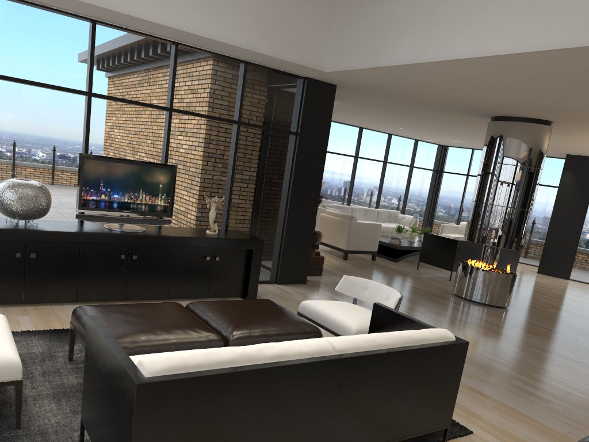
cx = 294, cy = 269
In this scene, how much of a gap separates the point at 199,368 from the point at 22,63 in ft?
13.7

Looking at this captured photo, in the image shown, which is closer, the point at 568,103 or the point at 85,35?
the point at 85,35

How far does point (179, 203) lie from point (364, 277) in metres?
3.55

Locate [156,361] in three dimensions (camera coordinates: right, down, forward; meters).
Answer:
(-0.56, 0.37, 2.06)

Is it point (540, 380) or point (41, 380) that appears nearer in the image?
point (41, 380)

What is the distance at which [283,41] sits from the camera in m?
5.53

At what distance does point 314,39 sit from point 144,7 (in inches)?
76.3

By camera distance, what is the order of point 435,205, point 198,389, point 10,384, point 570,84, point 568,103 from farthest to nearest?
point 435,205 → point 568,103 → point 570,84 → point 10,384 → point 198,389

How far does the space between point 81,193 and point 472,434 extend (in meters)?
4.05

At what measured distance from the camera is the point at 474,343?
563 centimetres

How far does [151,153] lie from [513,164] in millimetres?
4944

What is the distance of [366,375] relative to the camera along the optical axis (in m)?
2.64

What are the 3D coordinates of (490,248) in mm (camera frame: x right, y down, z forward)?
(2944, -321, 7634)

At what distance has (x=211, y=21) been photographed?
505cm

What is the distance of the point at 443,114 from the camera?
8007 millimetres

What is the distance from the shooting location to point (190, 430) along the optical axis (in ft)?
6.93

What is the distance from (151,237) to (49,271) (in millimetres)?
984

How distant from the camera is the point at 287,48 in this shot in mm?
5582

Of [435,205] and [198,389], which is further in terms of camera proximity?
[435,205]

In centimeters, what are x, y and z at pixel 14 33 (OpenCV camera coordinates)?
(-260, -219, 471)

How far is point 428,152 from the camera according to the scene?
13777mm

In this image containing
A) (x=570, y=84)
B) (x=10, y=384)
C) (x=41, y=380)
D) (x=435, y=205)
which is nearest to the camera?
(x=10, y=384)

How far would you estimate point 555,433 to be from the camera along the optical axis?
3.74 meters
